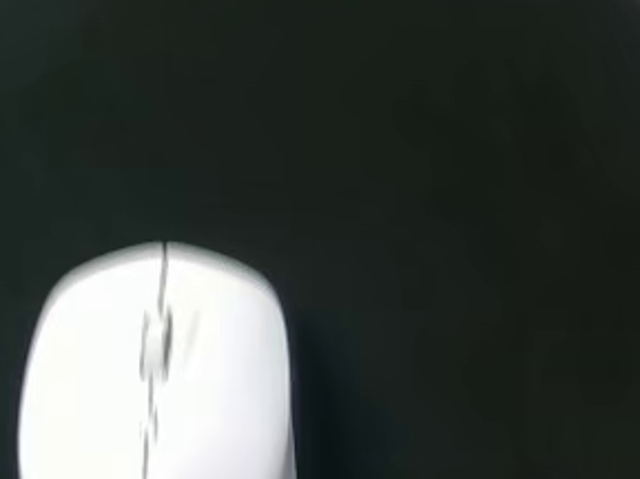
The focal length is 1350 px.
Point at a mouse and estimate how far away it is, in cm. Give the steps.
Pixel: (160, 464)
Endpoints: (18, 476), (295, 462)
Size in pixels = √((295 - 18)² + (476 - 462)²) = 277 px
True size ≈ 6.2 cm
Depth = focal length · true size / size in pixels = 1350 · 6.2 / 277 = 30.2 cm
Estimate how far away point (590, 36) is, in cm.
37.3
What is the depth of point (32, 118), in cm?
35.2
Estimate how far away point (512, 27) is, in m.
0.369
